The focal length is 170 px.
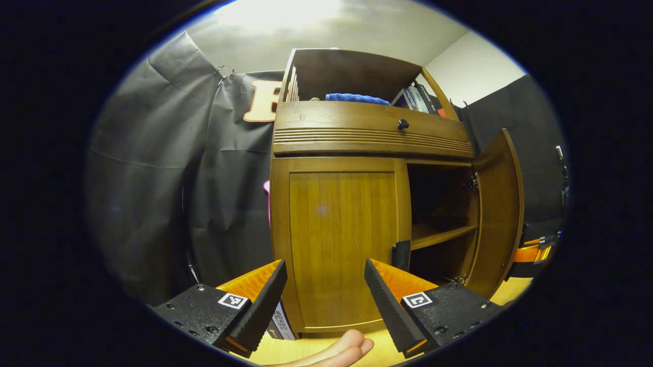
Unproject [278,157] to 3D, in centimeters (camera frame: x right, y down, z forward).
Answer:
(-8.4, -5.7, 27.6)

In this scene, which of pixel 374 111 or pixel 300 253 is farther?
pixel 374 111

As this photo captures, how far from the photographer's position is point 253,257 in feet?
1.837

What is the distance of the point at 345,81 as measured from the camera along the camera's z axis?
0.603 metres

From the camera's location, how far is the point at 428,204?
0.536m

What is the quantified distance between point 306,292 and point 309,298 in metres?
0.020

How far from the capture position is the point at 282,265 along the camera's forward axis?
13.4 cm

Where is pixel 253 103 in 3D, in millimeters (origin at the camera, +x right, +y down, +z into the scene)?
(-360, -468, 655)

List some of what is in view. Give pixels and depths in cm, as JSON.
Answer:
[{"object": "shoe cabinet", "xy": [370, 135], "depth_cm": 29.7}]

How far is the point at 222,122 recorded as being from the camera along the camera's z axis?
0.582 metres

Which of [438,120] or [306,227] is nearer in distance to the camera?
[306,227]

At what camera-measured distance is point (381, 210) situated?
0.279 metres

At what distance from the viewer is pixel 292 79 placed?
48.2 centimetres

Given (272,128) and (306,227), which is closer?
(306,227)

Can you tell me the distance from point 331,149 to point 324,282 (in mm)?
275

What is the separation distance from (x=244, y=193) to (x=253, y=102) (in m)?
0.516

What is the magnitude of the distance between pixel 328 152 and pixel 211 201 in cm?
49.0

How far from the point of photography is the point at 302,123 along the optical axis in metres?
0.292
